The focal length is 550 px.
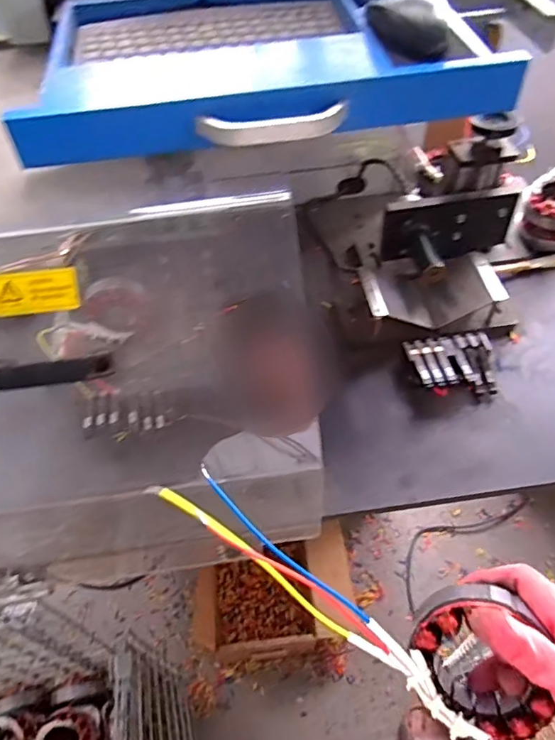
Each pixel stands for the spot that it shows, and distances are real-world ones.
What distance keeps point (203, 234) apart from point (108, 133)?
281mm

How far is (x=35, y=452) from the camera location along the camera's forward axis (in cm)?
77.1

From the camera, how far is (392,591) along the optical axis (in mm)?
1335

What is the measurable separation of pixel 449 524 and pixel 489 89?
113.3 centimetres

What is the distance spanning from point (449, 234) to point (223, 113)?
1.441 feet

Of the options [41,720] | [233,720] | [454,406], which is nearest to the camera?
[454,406]

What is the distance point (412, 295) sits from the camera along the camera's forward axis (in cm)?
80.5

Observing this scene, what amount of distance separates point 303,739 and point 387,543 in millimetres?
478

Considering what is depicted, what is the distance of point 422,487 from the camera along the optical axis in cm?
63.9

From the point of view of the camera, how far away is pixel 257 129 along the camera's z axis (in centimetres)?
49.8

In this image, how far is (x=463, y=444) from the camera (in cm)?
68.7

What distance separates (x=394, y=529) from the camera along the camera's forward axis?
1422mm

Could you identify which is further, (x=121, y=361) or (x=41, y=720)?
(x=41, y=720)

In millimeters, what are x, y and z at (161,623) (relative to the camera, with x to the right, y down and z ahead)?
(-282, 614, 1307)

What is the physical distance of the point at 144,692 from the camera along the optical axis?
2.819 feet

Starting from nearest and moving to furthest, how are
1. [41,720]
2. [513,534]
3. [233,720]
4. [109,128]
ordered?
[109,128] < [41,720] < [233,720] < [513,534]

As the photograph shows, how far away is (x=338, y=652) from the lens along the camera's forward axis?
4.050 ft

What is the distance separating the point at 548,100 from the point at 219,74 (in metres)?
1.330

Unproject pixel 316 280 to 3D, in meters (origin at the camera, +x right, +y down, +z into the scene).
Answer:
(0.062, -0.141, 0.875)

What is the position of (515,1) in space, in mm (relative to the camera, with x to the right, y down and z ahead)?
(315, -489, 748)

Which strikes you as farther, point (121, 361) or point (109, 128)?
point (121, 361)

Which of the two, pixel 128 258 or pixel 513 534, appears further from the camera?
pixel 513 534

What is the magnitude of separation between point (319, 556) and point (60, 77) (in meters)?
1.093
